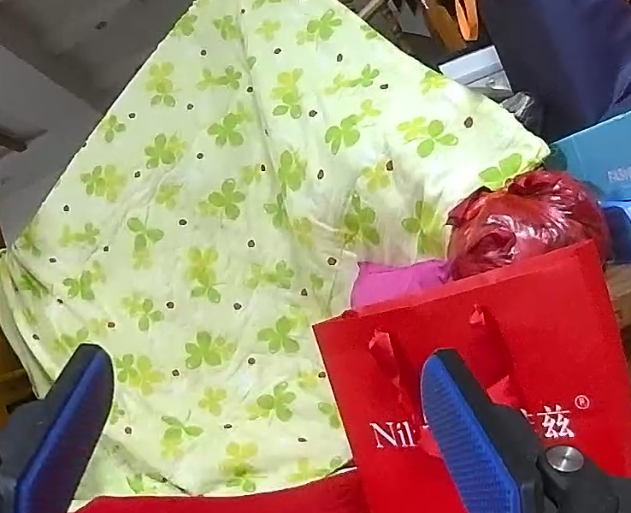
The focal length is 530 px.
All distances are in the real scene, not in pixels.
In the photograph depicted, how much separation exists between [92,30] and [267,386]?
3.159m

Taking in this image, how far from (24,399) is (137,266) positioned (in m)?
0.532

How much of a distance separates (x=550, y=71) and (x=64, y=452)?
80.1 centimetres

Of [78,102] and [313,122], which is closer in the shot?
[313,122]

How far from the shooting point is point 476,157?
0.787m

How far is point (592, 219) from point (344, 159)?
1.668ft

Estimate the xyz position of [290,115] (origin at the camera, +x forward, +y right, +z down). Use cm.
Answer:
(115.5, -5.4, -31.6)

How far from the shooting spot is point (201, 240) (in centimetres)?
135.2

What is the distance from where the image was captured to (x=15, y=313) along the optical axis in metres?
1.309

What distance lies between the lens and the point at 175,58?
1415 mm

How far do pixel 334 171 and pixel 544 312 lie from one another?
2.063 feet

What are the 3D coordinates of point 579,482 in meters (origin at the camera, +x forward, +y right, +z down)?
(0.078, 0.047, 0.040)

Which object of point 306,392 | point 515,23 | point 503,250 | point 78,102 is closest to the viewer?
point 503,250

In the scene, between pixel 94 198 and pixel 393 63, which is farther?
pixel 94 198

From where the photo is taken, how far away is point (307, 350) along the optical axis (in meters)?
1.287

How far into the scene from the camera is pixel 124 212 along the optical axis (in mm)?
1379

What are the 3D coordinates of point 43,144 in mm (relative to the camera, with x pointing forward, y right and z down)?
(4059, -2359, -951)

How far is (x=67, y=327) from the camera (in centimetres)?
133.4

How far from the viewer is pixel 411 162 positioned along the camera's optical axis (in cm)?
85.7

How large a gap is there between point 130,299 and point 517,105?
1059 millimetres

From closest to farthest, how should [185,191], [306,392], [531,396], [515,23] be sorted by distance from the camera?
1. [531,396]
2. [515,23]
3. [306,392]
4. [185,191]

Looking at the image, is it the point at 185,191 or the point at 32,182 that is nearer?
the point at 185,191

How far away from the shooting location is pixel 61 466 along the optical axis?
83mm
